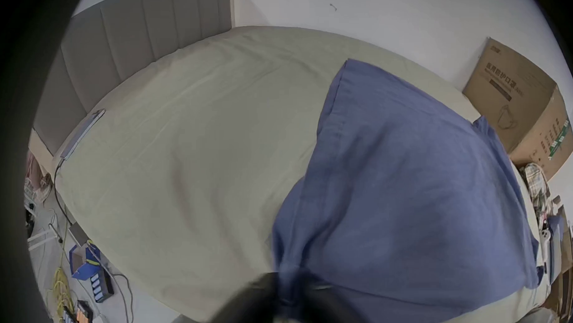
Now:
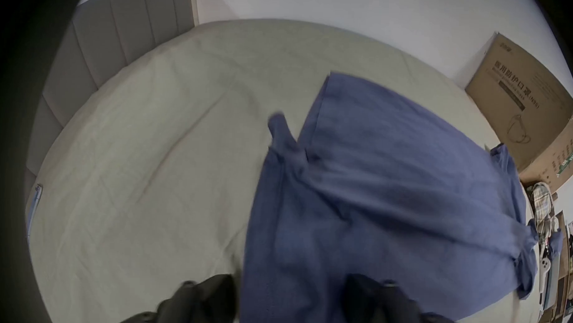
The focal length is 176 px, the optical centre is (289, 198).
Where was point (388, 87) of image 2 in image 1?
[389, 75]
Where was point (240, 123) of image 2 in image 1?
[306, 75]
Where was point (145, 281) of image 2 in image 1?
[257, 118]
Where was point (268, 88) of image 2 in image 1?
[316, 65]
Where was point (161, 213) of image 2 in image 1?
[268, 96]
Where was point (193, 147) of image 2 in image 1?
[281, 79]
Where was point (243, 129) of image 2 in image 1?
[308, 77]
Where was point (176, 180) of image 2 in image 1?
[275, 88]
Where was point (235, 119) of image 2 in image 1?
[302, 73]
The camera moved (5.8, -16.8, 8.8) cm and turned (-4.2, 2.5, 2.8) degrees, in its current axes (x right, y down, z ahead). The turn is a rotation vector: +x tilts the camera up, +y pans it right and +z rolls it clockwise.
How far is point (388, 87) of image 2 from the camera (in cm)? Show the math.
In image 1: (389, 75)
Lens distortion: too large to triangulate
Depth ≈ 25.2 cm
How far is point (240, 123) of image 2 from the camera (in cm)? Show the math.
In image 1: (306, 75)
Lens distortion: too large to triangulate
Depth ≈ 16.7 cm
